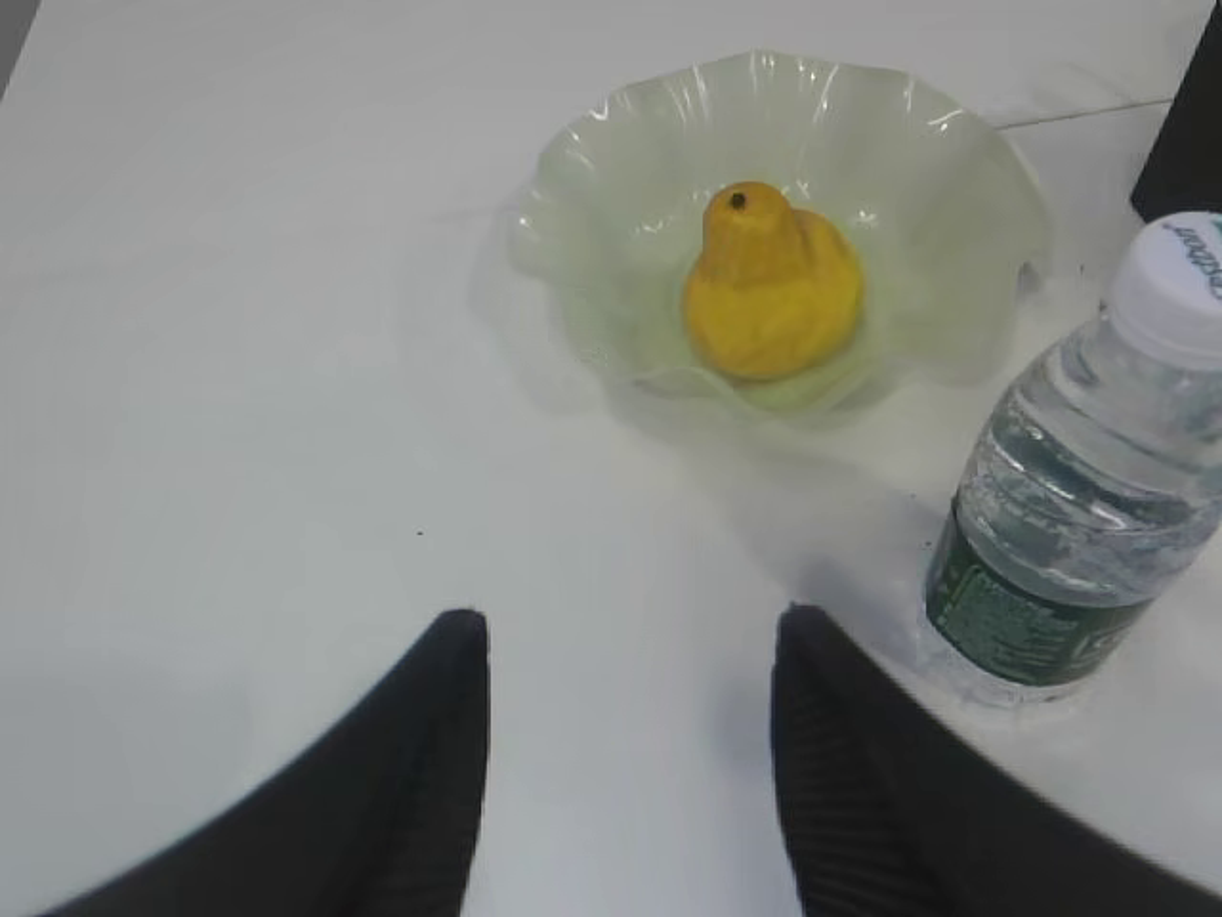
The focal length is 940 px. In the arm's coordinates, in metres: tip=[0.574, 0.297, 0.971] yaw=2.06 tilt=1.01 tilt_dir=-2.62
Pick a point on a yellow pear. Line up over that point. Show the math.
Yellow pear: pixel (772, 285)
Spot straight below the gripper: below the picture
Offset right in the picture ~ 0.052 m
Offset up in the picture ~ 0.216 m
Picture right, in the arm's axes = (cos(yaw), sin(yaw)) = (cos(2.06), sin(2.06)) = (-0.470, 0.883)
Picture up, in the arm's axes = (-sin(yaw), cos(yaw)) = (-0.883, -0.470)
Move = offset right * picture right + offset up * picture up = 0.052 * (-0.470, 0.883) + 0.216 * (-0.883, -0.470) = (-0.215, -0.056) m
Goal = tip + move = (0.574, 0.297) + (-0.215, -0.056) = (0.359, 0.241) m
Distance to move = sqrt((-0.215)**2 + (-0.056)**2) = 0.222 m
Lined up to begin with (within 0.02 m)? 0.222 >= 0.02, so no
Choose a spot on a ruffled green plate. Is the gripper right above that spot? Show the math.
Ruffled green plate: pixel (571, 174)
Spot straight below the gripper: below the picture
Offset right in the picture ~ -0.031 m
Offset up in the picture ~ 0.308 m
Picture right, in the arm's axes = (cos(yaw), sin(yaw)) = (cos(2.06), sin(2.06)) = (-0.470, 0.883)
Picture up, in the arm's axes = (-sin(yaw), cos(yaw)) = (-0.883, -0.470)
Move = offset right * picture right + offset up * picture up = -0.031 * (-0.470, 0.883) + 0.308 * (-0.883, -0.470) = (-0.257, -0.172) m
Goal = tip + move = (0.574, 0.297) + (-0.257, -0.172) = (0.317, 0.125) m
Distance to move = sqrt((-0.257)**2 + (-0.172)**2) = 0.309 m
Lined up (within 0.02 m)? 0.309 >= 0.02, so no
